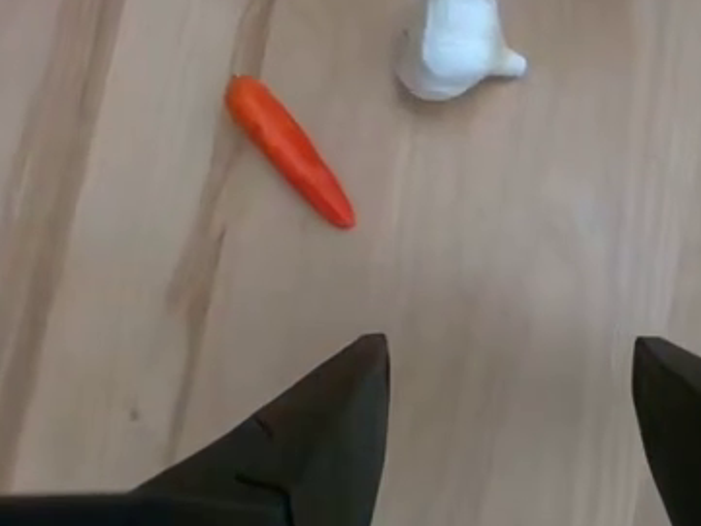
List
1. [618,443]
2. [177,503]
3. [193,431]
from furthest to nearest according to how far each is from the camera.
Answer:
[193,431] → [618,443] → [177,503]

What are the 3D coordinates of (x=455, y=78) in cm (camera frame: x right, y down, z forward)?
(2.9, -5.1, 17.1)

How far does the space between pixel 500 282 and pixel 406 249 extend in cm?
3.0

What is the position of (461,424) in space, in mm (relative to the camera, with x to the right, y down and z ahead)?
(34, 49, 188)

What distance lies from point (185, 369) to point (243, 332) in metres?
0.021

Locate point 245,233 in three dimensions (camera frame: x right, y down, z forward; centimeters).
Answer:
(-3.1, -0.9, 20.2)

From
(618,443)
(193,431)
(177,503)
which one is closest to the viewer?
(177,503)

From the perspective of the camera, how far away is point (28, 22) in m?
0.217

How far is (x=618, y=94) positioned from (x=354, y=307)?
107 millimetres

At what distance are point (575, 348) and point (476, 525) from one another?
0.200 ft

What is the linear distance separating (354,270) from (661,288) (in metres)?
0.095

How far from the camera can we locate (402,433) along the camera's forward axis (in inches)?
7.49

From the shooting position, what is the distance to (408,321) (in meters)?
0.192

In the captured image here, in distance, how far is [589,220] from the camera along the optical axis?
18.6 centimetres

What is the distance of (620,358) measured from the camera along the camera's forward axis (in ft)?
0.596

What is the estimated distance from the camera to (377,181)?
19.7 centimetres

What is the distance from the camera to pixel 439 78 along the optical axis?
172 millimetres

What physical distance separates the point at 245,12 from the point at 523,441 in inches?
6.29

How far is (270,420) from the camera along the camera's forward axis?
0.075 m

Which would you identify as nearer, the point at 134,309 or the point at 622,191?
the point at 622,191

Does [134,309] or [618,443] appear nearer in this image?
[618,443]

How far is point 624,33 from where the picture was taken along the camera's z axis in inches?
7.38

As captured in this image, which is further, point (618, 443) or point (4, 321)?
point (4, 321)
